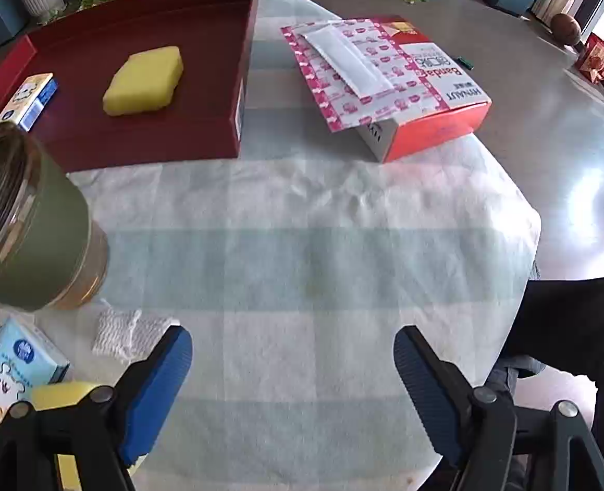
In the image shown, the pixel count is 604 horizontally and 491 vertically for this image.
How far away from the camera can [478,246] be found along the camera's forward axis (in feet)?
0.67

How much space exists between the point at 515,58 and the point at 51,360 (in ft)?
5.83

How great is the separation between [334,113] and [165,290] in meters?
0.15

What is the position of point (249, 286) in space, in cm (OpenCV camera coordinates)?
(-3.2, 2.5, 18.9)

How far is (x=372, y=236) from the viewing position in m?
0.20

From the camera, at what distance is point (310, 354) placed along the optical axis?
0.18 m

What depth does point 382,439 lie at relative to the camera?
0.16m

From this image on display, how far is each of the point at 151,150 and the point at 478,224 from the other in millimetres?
243

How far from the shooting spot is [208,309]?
18.3cm

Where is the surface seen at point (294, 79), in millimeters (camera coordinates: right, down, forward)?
(-6, -145, 253)

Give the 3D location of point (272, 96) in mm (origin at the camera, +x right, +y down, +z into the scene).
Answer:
(-24, -124, 245)

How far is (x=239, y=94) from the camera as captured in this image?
7.84 inches

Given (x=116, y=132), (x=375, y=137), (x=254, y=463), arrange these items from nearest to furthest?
(x=254, y=463), (x=116, y=132), (x=375, y=137)

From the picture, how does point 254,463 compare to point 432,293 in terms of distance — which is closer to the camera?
point 254,463

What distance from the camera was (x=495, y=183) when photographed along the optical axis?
231 mm

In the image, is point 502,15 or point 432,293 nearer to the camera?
point 432,293

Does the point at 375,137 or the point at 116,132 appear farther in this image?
the point at 375,137

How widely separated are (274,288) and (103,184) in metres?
0.16

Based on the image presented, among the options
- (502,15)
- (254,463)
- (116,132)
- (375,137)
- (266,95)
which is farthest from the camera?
(502,15)

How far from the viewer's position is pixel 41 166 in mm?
109

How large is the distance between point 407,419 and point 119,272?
0.21 metres

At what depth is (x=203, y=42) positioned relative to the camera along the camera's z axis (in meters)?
0.27

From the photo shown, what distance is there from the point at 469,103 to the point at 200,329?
0.24 metres
